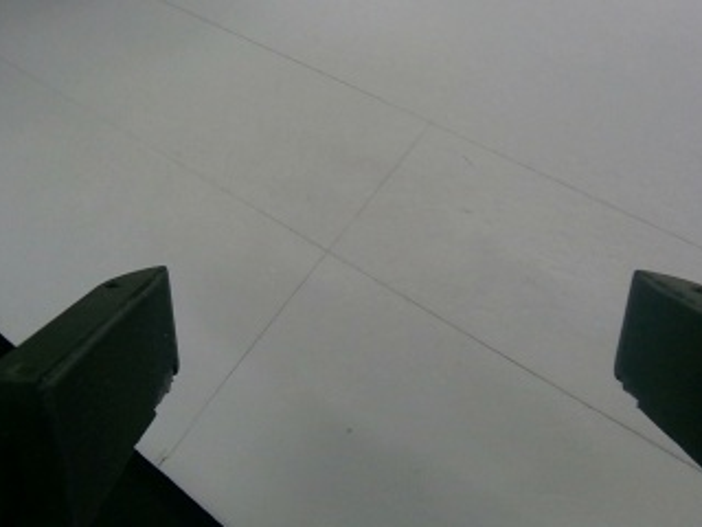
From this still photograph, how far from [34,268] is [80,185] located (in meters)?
0.047

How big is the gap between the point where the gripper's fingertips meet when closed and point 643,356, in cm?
5.3

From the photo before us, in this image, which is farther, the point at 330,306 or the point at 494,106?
the point at 494,106

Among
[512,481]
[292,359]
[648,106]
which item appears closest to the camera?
[512,481]

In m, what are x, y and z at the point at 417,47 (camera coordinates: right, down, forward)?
(0.039, -0.126, 0.276)

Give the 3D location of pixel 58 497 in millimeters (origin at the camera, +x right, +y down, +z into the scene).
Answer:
(-38, 30, 61)

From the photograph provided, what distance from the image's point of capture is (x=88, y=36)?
29.0 centimetres

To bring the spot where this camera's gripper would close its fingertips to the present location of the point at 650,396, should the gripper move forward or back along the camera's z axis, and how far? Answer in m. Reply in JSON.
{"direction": "back", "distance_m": 0.025}

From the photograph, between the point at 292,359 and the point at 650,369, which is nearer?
the point at 650,369

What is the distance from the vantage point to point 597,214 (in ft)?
0.720

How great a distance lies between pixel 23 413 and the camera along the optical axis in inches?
2.28

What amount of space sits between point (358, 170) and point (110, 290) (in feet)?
0.549

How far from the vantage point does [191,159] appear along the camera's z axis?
9.56 inches

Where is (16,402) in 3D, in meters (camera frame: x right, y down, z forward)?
(-0.041, 0.017, 0.058)

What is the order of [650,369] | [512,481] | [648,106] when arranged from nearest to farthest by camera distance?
[650,369] < [512,481] < [648,106]

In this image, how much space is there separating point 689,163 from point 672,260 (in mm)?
58

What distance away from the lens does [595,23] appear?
281 mm

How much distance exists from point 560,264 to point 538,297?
0.064 ft

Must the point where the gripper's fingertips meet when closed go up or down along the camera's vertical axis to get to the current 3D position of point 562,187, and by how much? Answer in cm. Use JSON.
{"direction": "up", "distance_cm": 4.3}

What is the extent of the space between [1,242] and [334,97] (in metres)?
0.179

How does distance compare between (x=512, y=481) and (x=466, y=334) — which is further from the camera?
(x=466, y=334)

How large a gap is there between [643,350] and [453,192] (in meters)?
0.148

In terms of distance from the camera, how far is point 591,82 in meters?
0.258

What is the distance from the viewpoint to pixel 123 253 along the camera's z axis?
0.218 m

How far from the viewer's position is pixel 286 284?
0.209 meters

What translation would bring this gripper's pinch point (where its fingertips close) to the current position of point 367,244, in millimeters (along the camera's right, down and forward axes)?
(-1, -15, 104)

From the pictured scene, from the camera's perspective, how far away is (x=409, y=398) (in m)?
0.184
